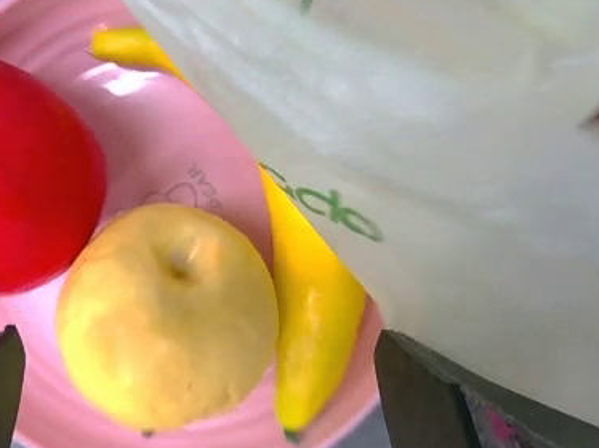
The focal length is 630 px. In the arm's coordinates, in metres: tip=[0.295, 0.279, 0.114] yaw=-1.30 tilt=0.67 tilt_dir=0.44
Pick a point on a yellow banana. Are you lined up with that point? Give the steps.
Yellow banana: at (322, 300)
Spot straight below the gripper: (217, 305)
Offset right in the image ≈ 0.032 m
Offset up in the image ≈ -0.005 m
Image right, in the arm's axes = (cos(yaw), sin(yaw)) = (cos(-1.30), sin(-1.30)) = (0.267, -0.964)
Image up, in the arm's axes = (-sin(yaw), cos(yaw)) = (0.964, 0.267)
Move = offset right × image right + offset up × image up = 0.032 × (0.267, -0.964) + (-0.005) × (0.964, 0.267) = (0.004, -0.032) m
New position = tip + move = (0.295, 0.279) + (0.004, -0.032) = (0.299, 0.247) m
Distance to move = √(0.004² + (-0.032)²) = 0.032 m
Lined up (within 0.02 m)? 0.032 ≥ 0.02, so no
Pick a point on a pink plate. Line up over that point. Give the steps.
Pink plate: at (168, 146)
Spot straight below the gripper: (217, 305)
Offset right in the image ≈ -0.025 m
Offset up in the image ≈ 0.045 m
Image right, in the arm's axes = (cos(yaw), sin(yaw)) = (cos(-1.30), sin(-1.30)) = (0.267, -0.964)
Image up, in the arm's axes = (-sin(yaw), cos(yaw)) = (0.964, 0.267)
Move = offset right × image right + offset up × image up = -0.025 × (0.267, -0.964) + 0.045 × (0.964, 0.267) = (0.037, 0.036) m
New position = tip + move = (0.295, 0.279) + (0.037, 0.036) = (0.332, 0.315) m
Distance to move = √(0.037² + 0.036²) = 0.052 m
Lined up before moving (within 0.02 m)? 0.052 ≥ 0.02, so no
